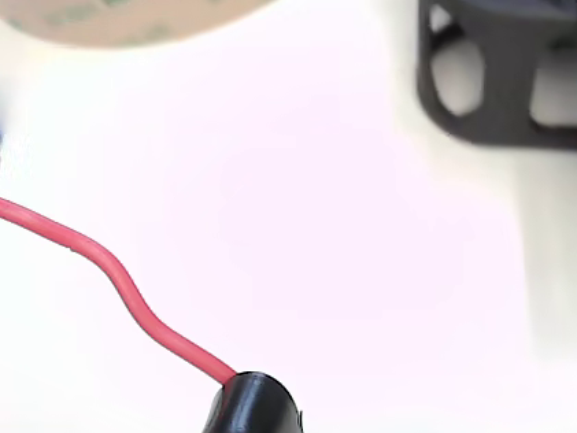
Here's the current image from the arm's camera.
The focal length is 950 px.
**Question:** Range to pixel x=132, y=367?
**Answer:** It's roughly 32.0 centimeters from the lens.

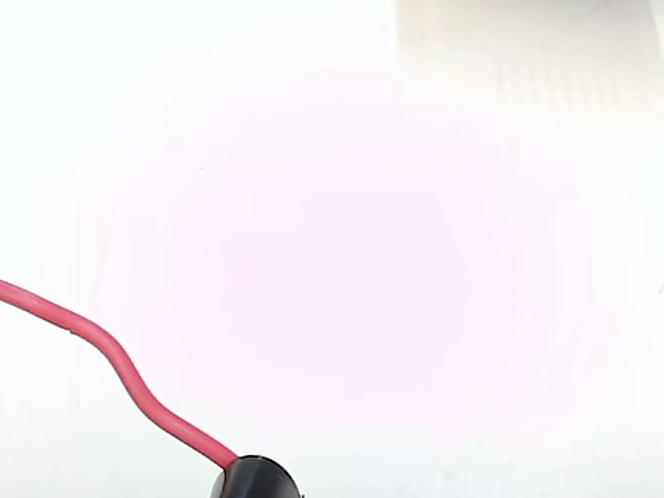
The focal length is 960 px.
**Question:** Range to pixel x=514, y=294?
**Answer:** It's roughly 25.4 centimeters from the lens.

